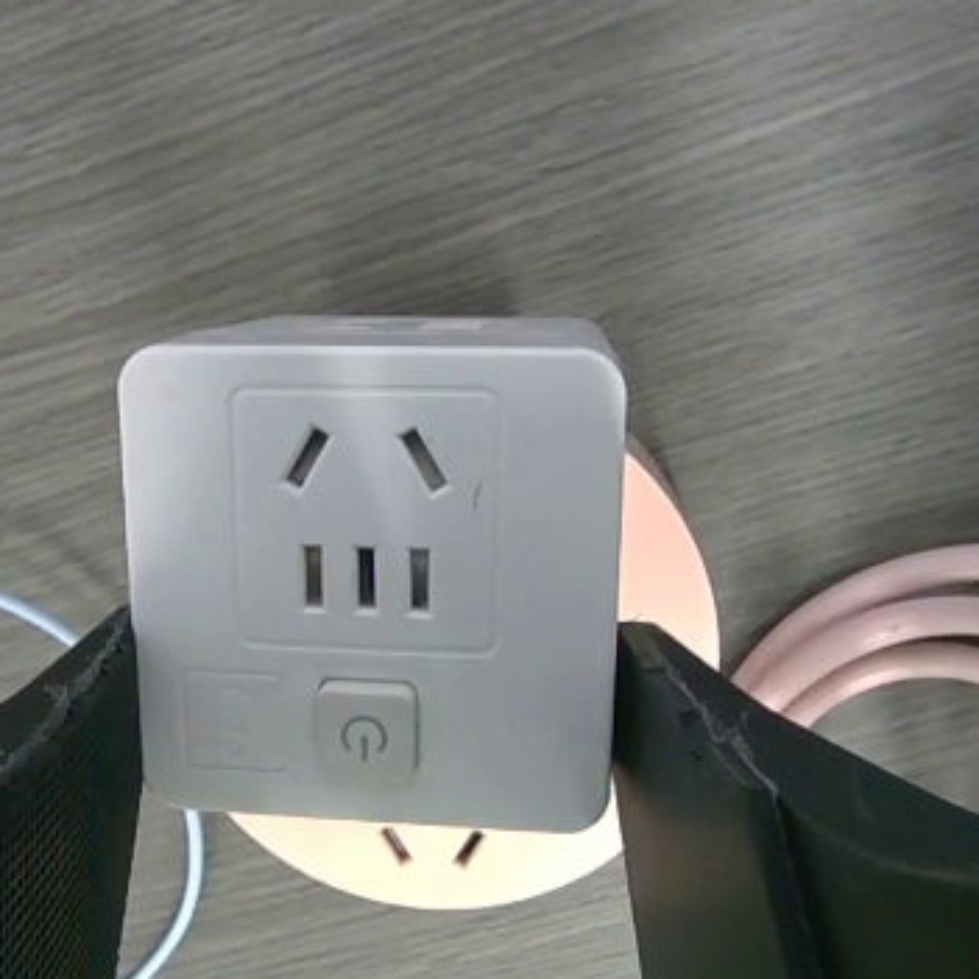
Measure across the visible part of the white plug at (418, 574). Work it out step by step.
Real span ≈ 5.7 cm
Edge pixels: (132, 574), (615, 574)
Span in the image = 615 - 132 = 483 px
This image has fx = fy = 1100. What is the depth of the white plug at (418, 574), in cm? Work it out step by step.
Depth = focal length * real span / span in the image = 1100 * 5.7 / 483 = 13.0 cm
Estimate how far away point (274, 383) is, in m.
0.124
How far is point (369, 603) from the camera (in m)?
0.129
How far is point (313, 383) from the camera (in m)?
0.124
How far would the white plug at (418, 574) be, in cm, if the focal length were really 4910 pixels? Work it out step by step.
Depth = focal length * real span / span in the image = 4910 * 5.7 / 483 = 57.9 cm
